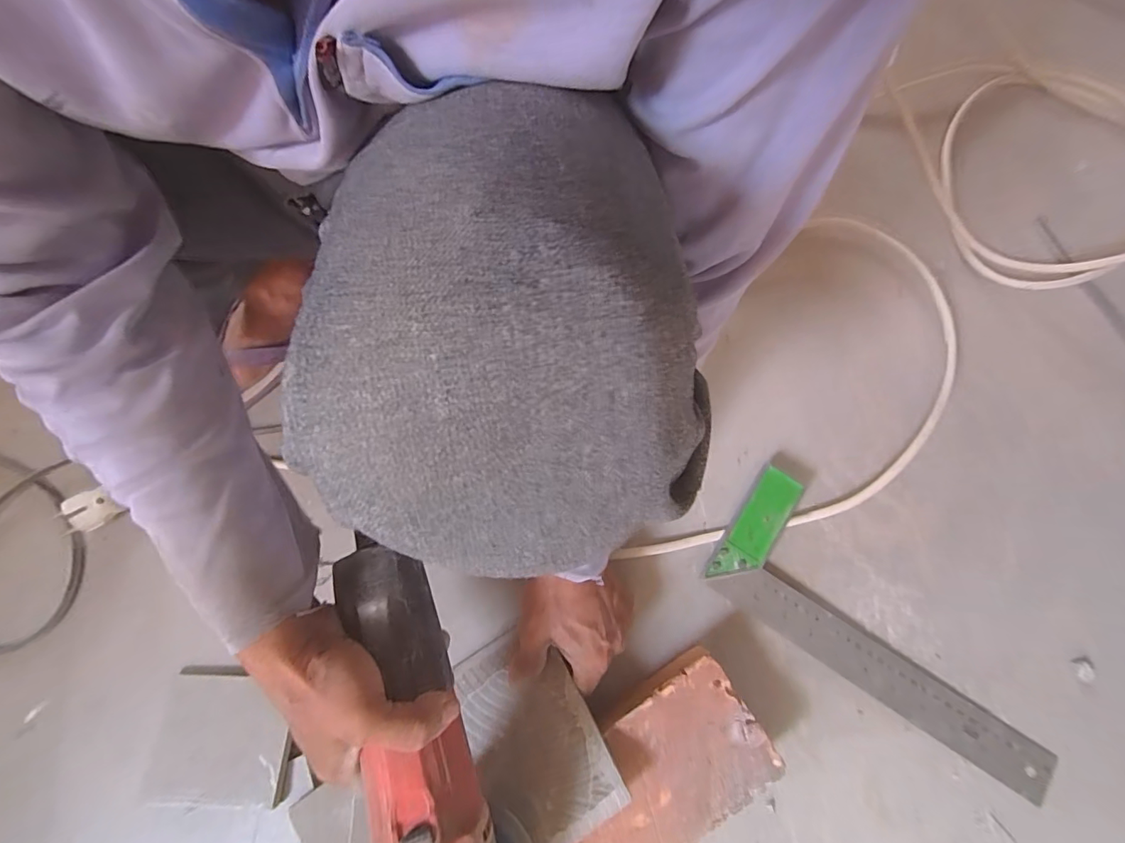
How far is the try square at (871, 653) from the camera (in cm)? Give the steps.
Edge pixels: (721, 536), (1056, 763)
Actual size ≈ 34.8 cm
Size in the image = √((1056 - 721)² + (763 - 536)²) = 405 px
Focal length ≈ 490 px
Depth = focal length · actual size / size in the image = 490 · 34.8 / 405 = 42.1 cm
